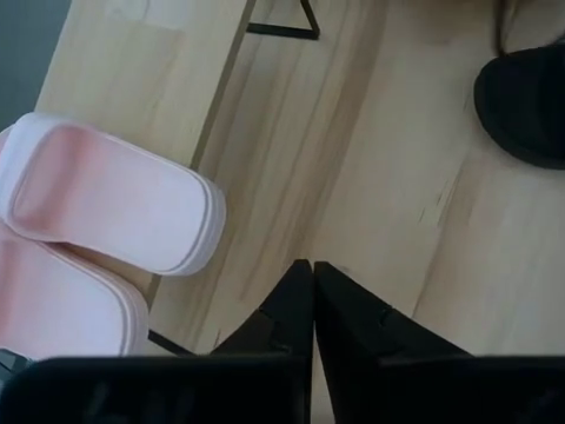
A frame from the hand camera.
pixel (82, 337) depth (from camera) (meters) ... 0.273
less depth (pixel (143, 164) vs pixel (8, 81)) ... pixel (143, 164)
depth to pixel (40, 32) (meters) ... 1.773
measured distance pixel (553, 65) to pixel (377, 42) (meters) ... 0.165
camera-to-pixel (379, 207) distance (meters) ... 0.383
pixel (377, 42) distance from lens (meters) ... 0.407
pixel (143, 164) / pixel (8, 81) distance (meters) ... 2.040
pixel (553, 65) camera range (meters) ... 0.313
